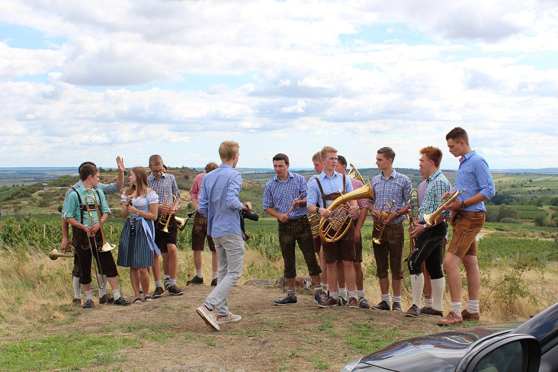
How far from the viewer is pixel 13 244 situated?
560 inches

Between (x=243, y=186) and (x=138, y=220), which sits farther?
(x=243, y=186)

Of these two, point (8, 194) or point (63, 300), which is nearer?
point (63, 300)

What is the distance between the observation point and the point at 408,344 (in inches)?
113

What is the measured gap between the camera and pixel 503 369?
81.6 inches

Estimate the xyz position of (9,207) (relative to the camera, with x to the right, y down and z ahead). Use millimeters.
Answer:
(-15664, 1255, 30156)

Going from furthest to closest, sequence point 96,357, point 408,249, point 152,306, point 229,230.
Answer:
point 408,249
point 152,306
point 229,230
point 96,357

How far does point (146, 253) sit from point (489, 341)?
690cm

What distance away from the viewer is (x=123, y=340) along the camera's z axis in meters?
6.18

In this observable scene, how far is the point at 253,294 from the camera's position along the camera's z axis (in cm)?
915

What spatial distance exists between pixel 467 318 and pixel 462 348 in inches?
177

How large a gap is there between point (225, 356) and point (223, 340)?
2.17ft

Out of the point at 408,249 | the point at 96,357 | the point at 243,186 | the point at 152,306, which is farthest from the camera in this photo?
the point at 243,186

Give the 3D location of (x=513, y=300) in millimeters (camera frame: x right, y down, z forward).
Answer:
(3615, 1770, 8023)

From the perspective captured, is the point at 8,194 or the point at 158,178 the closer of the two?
the point at 158,178

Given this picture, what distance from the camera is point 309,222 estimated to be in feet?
25.2

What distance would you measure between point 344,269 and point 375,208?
100 cm

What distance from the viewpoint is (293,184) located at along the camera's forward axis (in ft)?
25.5

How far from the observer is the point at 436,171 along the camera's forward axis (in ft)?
23.1

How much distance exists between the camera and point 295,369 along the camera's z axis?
5047 millimetres

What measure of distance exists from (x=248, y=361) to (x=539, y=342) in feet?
12.4

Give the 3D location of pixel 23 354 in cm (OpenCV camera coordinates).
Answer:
(-286, 188, 582)

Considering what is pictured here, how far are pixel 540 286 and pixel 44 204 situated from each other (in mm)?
27035
